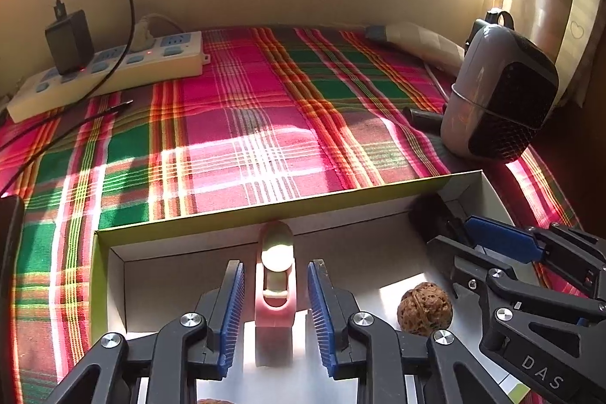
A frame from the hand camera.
Prompt: If a spotlight sweeping sideways lit the power strip first and then the pink clip, which way was it moving, left or right?
[1] right
[2] left
Response: [1]

Prompt: To pass between the pink clip and the power strip without going around either, which side of the pink clip should the fingers skim past, right or left?
[1] left
[2] right
Response: [1]

Prompt: If the camera may only move in a straight line, which of the pink clip or the power strip is the shorter trip to bump?
[1] the power strip
[2] the pink clip
Response: [2]

